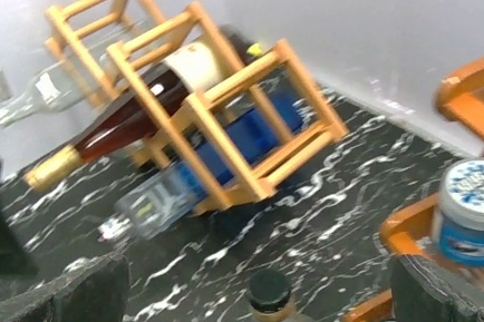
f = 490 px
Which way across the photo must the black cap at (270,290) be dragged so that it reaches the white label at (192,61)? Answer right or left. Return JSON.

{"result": "left"}

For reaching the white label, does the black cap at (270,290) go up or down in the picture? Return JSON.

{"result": "up"}

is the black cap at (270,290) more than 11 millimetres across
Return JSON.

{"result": true}

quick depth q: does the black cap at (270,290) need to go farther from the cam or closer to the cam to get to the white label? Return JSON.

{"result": "farther"}

